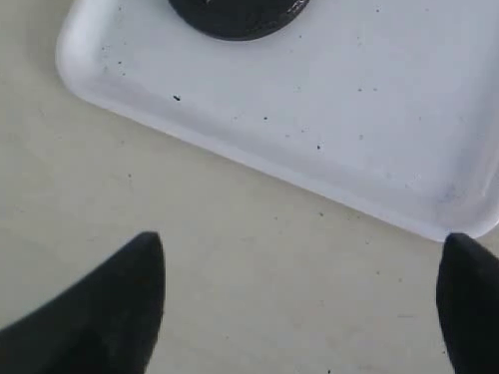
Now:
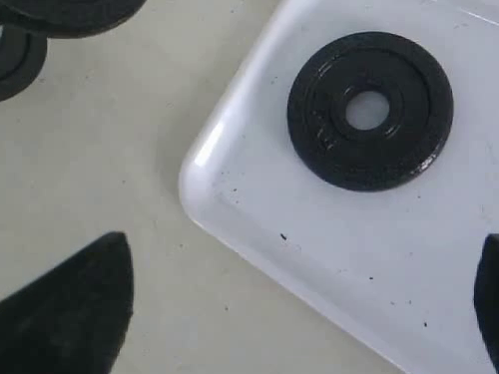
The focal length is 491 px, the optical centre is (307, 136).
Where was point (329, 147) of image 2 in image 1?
[208, 0]
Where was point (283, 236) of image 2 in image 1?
[177, 98]
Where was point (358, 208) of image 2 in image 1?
[246, 58]
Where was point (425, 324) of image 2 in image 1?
[318, 147]
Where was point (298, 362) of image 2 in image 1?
[210, 206]
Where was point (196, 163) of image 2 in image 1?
[72, 43]
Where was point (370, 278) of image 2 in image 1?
[265, 118]
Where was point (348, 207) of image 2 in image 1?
[236, 59]
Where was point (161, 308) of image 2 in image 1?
[63, 189]
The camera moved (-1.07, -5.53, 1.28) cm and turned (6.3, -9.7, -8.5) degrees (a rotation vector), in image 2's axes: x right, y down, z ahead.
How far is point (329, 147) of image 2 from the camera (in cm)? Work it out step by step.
Match in image 1: (208, 0)
Lens distortion: small
With the camera's turn undone = (208, 0) rotated by (-6.3, 9.7, 8.5) degrees = (310, 52)
Shift in y = 52 - 147 = -95 px
Pixels from centre = 52 - 136 = -84 px
Depth = (focal length * move down - pixels from centre * move ahead) / shift = (491 * (-5.53) - (-84) * 1.28) / (-95) = (-2715.23 - (-107.52)) / (-95) = -2607.71 / (-95) = 27.4 cm
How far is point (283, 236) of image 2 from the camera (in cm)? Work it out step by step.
Match in image 1: (177, 98)
Lens distortion: small
With the camera's turn undone = (177, 98) rotated by (-6.3, 9.7, 8.5) degrees = (266, 140)
Shift in y = 140 - 236 = -96 px
Pixels from centre = 140 - 136 = 4 px
Depth = (focal length * move down - pixels from centre * move ahead) / shift = (491 * (-5.53) - 4 * 1.28) / (-96) = (-2715.23 - 5.12) / (-96) = -2720.35 / (-96) = 28.3 cm
